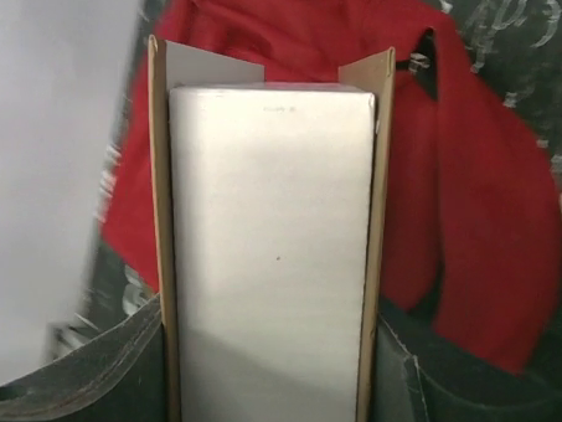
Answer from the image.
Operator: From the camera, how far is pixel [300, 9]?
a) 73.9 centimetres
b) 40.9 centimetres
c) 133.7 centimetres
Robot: b)
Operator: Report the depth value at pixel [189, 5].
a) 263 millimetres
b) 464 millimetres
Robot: b)
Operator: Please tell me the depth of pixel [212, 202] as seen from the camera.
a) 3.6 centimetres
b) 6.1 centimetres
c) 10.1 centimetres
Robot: c)
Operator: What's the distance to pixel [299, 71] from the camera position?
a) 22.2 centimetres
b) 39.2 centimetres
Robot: b)
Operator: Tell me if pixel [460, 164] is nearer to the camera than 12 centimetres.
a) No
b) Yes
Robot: a)
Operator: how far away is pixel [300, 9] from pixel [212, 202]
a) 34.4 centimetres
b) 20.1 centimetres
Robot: a)
